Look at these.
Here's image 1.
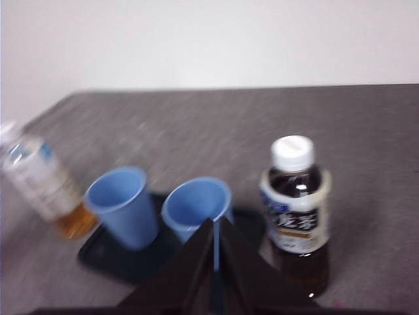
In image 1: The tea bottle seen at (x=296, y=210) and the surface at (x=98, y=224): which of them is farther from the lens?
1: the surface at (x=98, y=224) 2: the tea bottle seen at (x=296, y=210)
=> 1
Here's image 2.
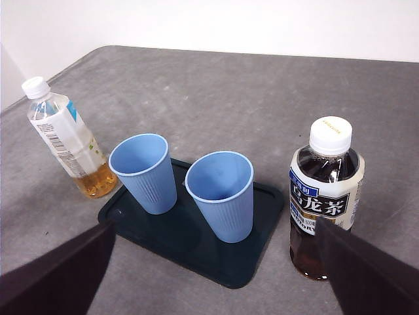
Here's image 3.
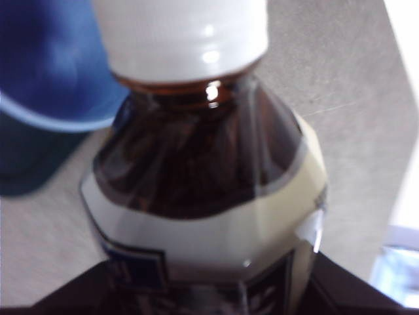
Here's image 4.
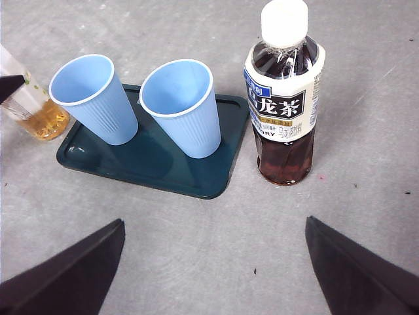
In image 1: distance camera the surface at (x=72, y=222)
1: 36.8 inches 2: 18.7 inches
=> 2
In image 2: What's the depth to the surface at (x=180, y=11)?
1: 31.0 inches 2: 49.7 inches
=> 1
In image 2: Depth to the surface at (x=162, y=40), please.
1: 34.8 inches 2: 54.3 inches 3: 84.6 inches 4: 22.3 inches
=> 1
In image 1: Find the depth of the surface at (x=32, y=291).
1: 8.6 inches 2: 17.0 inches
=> 2
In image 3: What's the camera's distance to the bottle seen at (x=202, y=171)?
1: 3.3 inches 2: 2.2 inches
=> 2
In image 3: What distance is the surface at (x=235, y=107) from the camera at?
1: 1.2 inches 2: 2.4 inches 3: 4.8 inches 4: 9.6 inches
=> 3
